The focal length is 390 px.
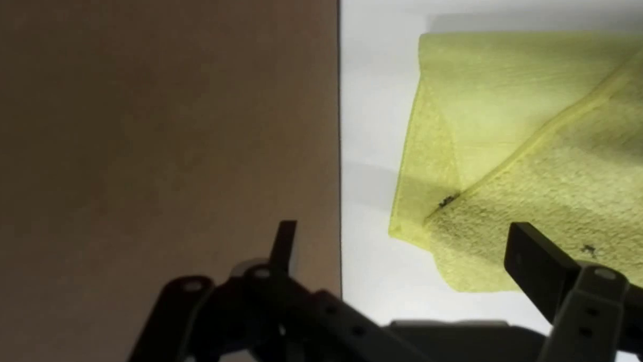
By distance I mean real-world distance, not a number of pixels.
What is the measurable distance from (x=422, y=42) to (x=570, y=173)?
0.098m

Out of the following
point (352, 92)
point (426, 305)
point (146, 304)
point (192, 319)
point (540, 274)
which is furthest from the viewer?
point (426, 305)

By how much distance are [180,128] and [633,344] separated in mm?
172

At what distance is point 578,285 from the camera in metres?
0.106

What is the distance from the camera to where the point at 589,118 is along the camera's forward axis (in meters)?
0.171

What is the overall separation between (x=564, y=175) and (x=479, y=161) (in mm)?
41

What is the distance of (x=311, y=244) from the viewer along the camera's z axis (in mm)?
275

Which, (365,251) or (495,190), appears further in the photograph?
(365,251)

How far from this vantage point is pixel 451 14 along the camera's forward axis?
185mm

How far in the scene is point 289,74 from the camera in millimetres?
201

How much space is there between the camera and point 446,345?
88 mm

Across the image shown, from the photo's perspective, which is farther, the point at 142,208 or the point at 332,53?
the point at 332,53

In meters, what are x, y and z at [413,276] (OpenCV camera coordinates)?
(0.067, 0.070, 0.283)

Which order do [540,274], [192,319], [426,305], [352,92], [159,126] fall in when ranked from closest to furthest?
1. [192,319]
2. [540,274]
3. [159,126]
4. [352,92]
5. [426,305]

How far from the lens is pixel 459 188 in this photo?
0.738 feet

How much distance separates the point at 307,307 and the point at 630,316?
0.094 metres

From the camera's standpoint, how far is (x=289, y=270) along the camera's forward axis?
0.421 feet

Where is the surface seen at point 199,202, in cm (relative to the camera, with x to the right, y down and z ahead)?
(-5.7, 1.0, 18.4)

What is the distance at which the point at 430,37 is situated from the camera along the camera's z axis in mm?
195

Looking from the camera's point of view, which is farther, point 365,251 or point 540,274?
point 365,251

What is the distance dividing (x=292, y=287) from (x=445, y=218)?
0.510ft

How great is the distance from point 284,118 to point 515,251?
0.420 feet

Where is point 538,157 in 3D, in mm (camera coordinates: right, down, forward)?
(109, -12, 193)
